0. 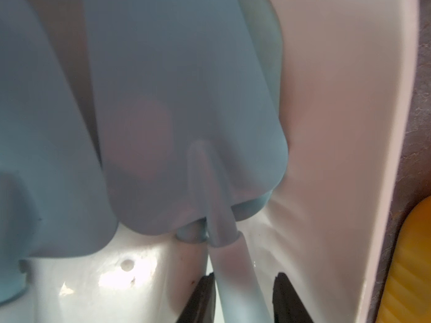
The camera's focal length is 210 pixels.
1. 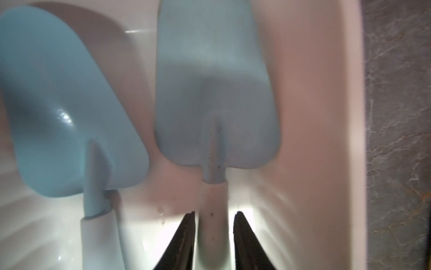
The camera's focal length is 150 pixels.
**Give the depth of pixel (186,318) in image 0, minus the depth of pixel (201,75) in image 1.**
-2.3 cm.

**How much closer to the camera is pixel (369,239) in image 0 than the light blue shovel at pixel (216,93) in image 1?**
3.1 cm.

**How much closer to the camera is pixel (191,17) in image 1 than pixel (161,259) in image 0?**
2.3 cm.

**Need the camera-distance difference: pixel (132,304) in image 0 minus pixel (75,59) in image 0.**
About 2.6 cm.

